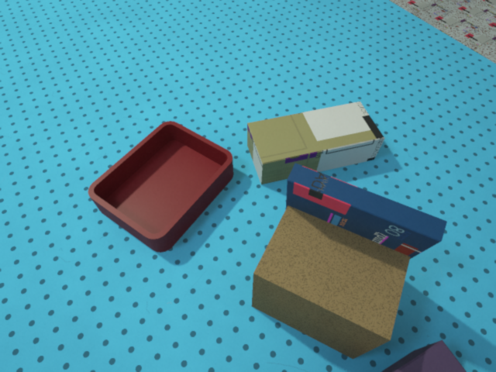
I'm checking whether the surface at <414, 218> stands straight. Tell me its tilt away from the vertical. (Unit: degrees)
78
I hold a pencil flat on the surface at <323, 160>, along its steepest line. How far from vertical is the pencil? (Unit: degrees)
0
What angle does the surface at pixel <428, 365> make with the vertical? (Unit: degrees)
90
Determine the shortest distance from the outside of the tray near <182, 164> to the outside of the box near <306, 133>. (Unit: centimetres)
2.2
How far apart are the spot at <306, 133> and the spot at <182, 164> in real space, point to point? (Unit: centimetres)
12.6
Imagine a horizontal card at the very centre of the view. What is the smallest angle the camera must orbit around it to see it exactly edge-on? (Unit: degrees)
56
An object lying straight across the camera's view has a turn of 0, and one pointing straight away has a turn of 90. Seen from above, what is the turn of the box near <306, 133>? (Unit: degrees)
15
